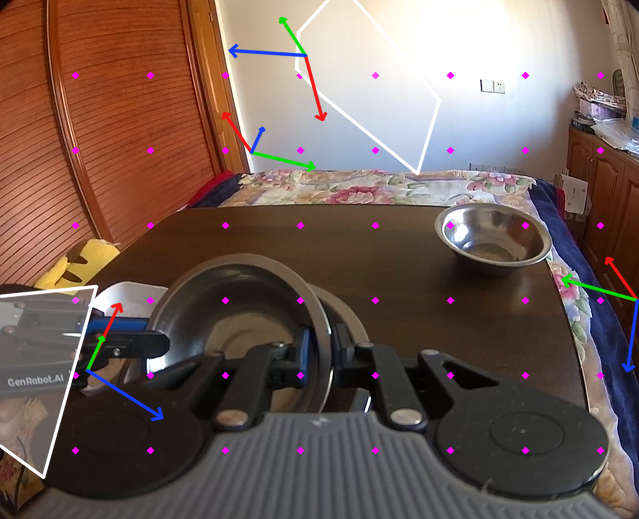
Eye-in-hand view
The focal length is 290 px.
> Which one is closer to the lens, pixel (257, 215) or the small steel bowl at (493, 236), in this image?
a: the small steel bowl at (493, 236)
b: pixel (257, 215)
a
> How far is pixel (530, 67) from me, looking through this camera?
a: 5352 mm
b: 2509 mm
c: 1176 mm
c
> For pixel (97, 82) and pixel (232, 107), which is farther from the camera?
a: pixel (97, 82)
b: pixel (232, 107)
b
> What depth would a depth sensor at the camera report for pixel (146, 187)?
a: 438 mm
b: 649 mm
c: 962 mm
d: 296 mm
c
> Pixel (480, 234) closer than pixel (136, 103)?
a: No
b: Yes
b
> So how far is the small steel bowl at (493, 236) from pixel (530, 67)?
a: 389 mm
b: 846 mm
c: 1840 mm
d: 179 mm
c
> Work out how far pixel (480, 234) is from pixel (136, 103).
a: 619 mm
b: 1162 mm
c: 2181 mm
b
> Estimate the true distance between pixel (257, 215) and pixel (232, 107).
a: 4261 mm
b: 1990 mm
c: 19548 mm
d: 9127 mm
b
